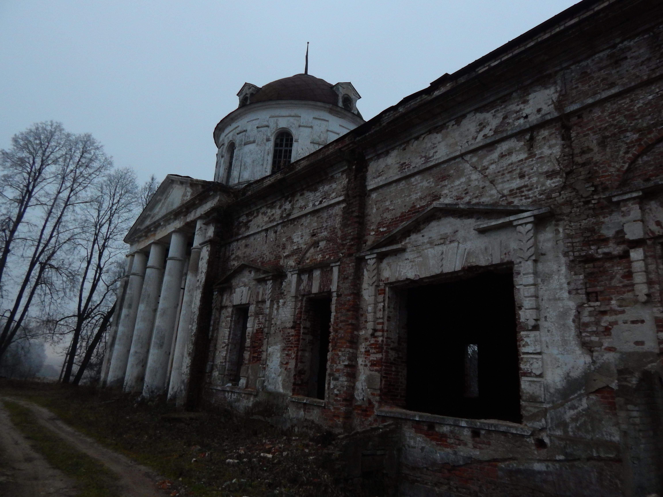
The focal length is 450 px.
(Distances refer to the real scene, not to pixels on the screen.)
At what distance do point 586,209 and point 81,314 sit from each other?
2495 cm

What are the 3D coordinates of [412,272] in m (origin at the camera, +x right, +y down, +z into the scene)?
(1.37, 0.41, 7.64)

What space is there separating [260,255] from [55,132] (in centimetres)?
1808

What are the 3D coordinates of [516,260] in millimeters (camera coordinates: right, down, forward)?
(2540, 167, 6219)

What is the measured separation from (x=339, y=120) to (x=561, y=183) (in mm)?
13419

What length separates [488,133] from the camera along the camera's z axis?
23.8ft

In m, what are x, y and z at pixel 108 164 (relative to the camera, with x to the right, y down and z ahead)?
(-12.23, -4.59, 24.86)

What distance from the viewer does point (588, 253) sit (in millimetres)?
5520

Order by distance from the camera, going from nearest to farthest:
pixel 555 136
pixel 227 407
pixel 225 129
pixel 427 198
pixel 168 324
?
pixel 555 136 → pixel 427 198 → pixel 227 407 → pixel 168 324 → pixel 225 129

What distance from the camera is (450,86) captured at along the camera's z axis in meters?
7.79

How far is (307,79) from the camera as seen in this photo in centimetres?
1939

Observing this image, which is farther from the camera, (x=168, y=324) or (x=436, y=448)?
(x=168, y=324)

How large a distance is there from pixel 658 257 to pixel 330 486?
482 cm

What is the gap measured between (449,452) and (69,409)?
12.3m

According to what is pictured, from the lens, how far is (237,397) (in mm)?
10992

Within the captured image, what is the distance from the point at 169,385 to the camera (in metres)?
13.1

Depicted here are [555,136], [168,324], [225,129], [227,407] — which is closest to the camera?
[555,136]

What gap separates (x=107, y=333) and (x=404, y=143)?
22.7 m

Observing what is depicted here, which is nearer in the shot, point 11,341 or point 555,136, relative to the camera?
point 555,136

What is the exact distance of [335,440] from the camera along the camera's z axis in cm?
685

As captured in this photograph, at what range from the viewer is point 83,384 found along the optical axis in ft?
74.6

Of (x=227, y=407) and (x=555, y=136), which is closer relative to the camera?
(x=555, y=136)

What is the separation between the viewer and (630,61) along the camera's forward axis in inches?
228
